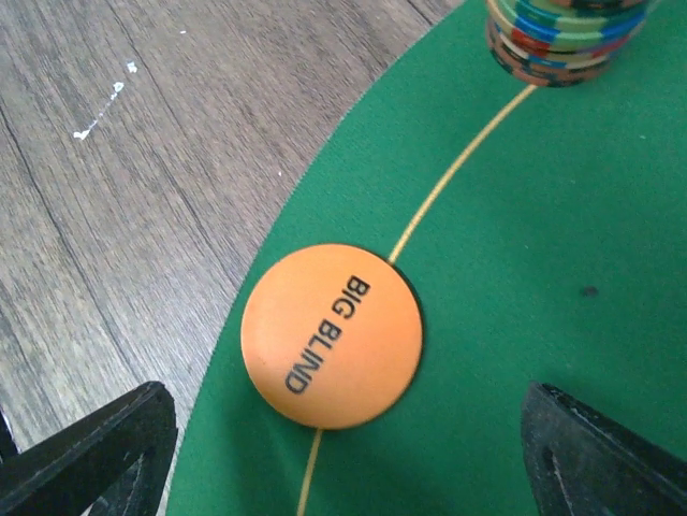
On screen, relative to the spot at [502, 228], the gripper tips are lower.
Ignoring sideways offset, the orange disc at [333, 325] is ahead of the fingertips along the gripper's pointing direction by 2.2 centimetres.
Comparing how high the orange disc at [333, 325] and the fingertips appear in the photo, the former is higher.
